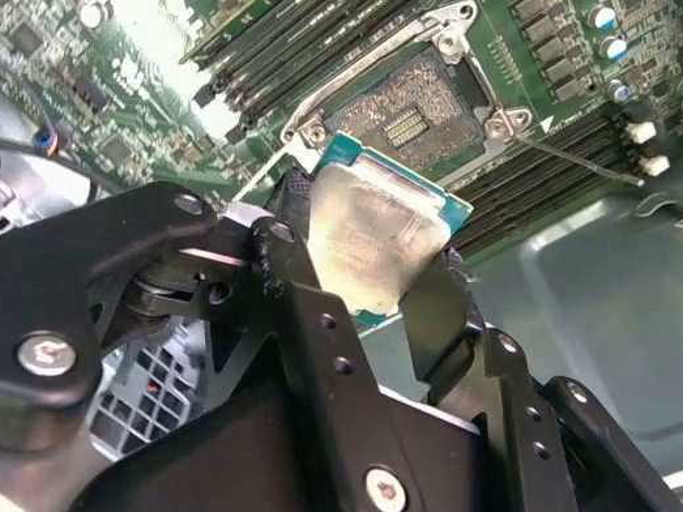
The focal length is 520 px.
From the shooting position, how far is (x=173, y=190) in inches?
4.16

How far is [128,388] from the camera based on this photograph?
294mm

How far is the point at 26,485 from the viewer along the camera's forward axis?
0.180 ft

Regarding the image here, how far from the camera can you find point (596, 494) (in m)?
0.096

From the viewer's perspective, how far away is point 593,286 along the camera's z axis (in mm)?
237

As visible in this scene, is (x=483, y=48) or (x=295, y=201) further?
(x=483, y=48)

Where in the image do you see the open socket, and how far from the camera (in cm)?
(408, 107), 23.7 cm

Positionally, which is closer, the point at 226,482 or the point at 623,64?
the point at 226,482

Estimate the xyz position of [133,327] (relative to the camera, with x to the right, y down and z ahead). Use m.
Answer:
(-0.038, 0.013, 0.095)

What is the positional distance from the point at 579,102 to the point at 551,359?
118 mm

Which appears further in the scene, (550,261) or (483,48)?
(550,261)

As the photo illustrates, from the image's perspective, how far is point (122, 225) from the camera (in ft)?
0.290

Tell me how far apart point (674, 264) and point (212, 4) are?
224 mm

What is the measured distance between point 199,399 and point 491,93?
25.5 centimetres

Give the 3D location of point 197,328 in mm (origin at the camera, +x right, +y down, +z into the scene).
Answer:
(-96, 49, 344)

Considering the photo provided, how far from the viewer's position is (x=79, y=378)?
6.0 cm

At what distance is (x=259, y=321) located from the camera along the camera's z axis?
9.6 cm

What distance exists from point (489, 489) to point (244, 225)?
7.4 cm
